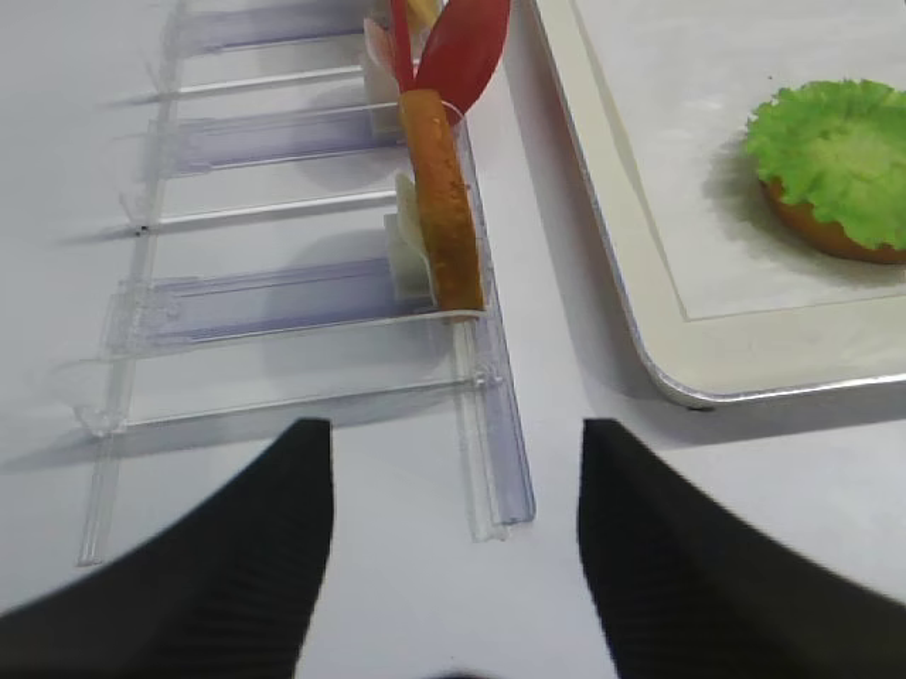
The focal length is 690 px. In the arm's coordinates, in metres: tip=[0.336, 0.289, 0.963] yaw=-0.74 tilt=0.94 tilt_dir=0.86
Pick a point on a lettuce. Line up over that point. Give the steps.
Lettuce: pixel (826, 137)
Going straight down, the gripper lands at: (472, 618)
Gap right in the picture ≈ 0.185 m
Gap up in the picture ≈ 0.217 m
Picture right, in the arm's axes = (cos(yaw), sin(yaw)) = (cos(-0.74), sin(-0.74)) = (0.738, -0.674)
Picture up, in the arm's axes = (-sin(yaw), cos(yaw)) = (0.674, 0.738)
Move = gap right × picture right + gap up × picture up = 0.185 × (0.738, -0.674) + 0.217 × (0.674, 0.738) = (0.283, 0.035) m
Goal = tip + move = (0.336, 0.289) + (0.283, 0.035) = (0.619, 0.324) m
Length of the move = √(0.283² + 0.035²) = 0.285 m
Lined up already (within 0.02 m)? 0.285 ≥ 0.02, so no
